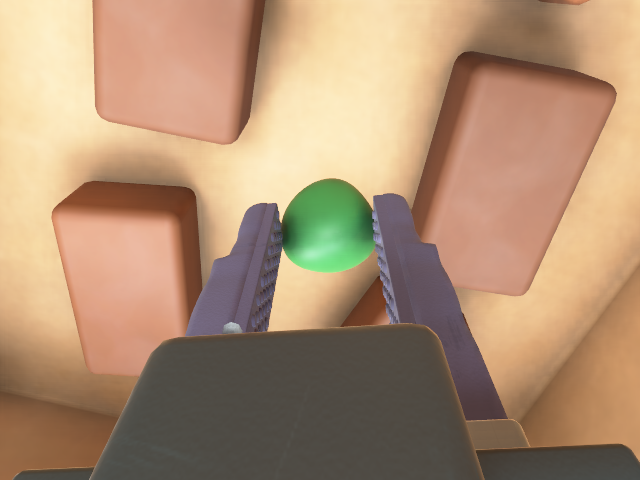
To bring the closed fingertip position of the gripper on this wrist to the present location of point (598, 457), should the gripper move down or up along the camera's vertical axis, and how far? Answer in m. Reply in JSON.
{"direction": "down", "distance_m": 0.034}

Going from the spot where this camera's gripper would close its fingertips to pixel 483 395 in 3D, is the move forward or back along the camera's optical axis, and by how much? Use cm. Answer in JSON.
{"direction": "back", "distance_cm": 8.8}

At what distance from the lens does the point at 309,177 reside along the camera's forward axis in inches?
12.05

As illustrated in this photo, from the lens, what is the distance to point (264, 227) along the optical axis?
14.8cm

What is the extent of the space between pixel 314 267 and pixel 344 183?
0.032 m

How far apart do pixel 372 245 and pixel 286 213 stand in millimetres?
33

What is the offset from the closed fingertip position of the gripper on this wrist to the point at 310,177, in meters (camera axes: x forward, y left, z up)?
(0.137, 0.009, 0.033)

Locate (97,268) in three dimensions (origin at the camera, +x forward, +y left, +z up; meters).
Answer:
(0.283, 0.133, -0.017)

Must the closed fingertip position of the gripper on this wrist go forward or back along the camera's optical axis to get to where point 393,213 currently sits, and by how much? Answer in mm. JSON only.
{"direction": "back", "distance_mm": 21}

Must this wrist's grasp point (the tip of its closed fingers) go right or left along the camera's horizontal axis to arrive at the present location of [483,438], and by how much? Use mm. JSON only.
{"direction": "right", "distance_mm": 22}

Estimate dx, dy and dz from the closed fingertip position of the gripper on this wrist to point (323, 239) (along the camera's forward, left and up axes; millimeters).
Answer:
(-9, 1, -7)

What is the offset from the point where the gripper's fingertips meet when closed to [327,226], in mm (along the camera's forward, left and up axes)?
(-10, 0, -3)

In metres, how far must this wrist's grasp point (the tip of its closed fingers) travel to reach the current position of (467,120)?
0.113

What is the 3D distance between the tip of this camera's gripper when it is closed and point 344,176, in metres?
0.141

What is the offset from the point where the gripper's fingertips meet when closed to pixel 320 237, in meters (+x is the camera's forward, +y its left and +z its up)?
(-0.009, 0.002, -0.006)

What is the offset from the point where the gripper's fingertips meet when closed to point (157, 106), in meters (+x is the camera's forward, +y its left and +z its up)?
(0.068, 0.084, 0.060)

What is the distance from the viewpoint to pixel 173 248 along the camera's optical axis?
27.7cm

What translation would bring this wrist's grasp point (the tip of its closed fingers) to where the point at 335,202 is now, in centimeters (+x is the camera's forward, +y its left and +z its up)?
(-0.7, -0.3, 0.6)

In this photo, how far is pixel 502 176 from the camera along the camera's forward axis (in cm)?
25.0

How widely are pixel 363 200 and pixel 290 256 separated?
1.29 inches
